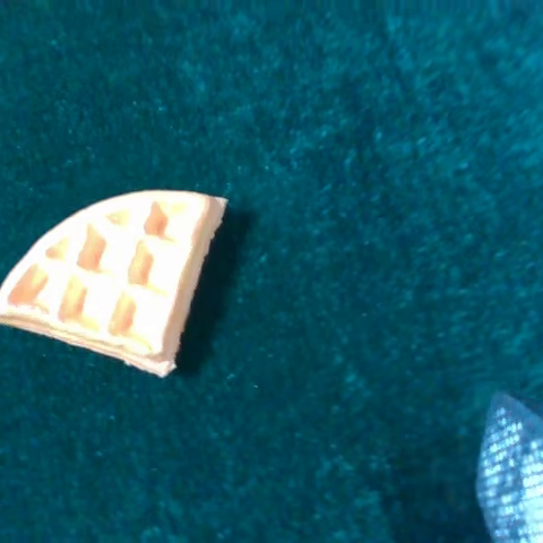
From the image, the width of the waffle is estimated at 7.1 cm.
